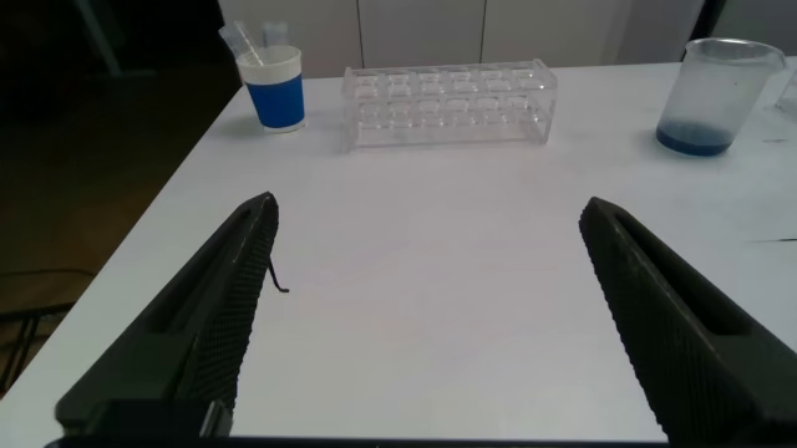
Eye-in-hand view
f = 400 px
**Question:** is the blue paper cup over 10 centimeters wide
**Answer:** no

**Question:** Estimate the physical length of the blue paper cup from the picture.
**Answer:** 10.5 centimeters

